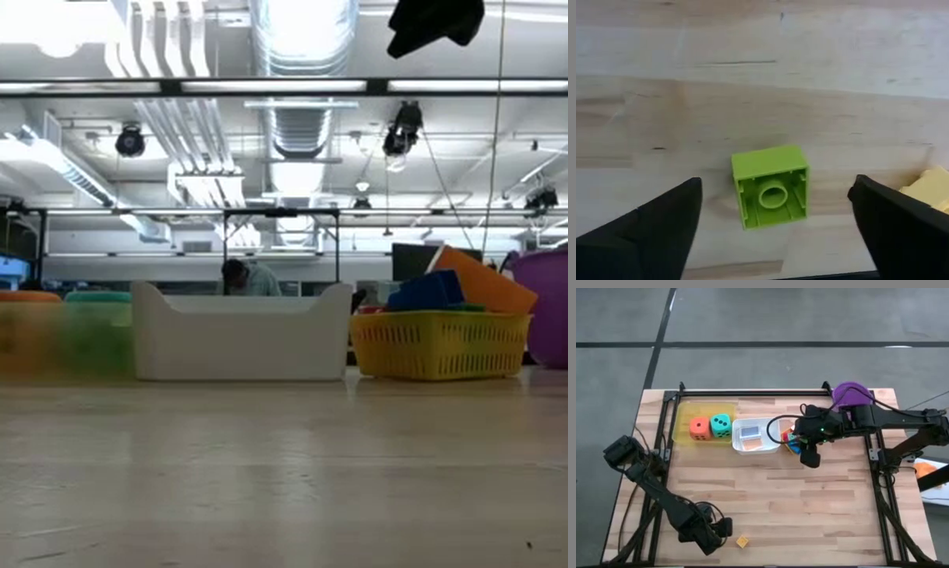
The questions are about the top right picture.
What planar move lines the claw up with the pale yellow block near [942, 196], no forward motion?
You'd go 0.089 m right and 0.016 m down.

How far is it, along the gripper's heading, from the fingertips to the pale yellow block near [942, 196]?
That'd be 0.018 m.

